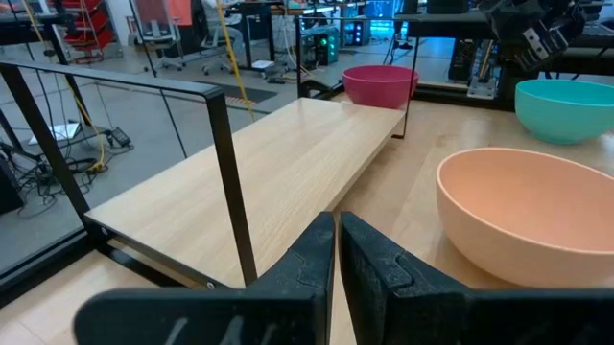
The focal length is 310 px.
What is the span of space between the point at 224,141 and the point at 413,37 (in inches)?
41.37

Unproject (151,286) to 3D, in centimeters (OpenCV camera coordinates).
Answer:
(-13.7, 9.5, 26.6)

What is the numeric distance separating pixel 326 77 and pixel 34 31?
8.988ft

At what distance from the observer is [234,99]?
3286mm

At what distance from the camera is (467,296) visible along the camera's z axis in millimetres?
35

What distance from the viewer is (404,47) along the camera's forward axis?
109.1 cm

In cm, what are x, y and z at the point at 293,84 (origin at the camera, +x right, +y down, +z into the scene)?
(-19.5, -107.9, 368.4)

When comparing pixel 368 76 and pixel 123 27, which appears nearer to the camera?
pixel 368 76

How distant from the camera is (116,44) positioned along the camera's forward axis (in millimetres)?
4698

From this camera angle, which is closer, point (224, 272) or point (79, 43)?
point (224, 272)

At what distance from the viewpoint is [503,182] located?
0.308m

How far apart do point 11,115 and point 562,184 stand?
384.7 cm

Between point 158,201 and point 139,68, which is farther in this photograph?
point 139,68

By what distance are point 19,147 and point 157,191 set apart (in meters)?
2.575

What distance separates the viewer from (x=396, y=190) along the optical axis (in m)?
0.384

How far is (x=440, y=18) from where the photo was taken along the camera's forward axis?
3.113 ft

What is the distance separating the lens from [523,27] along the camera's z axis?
1.463 ft
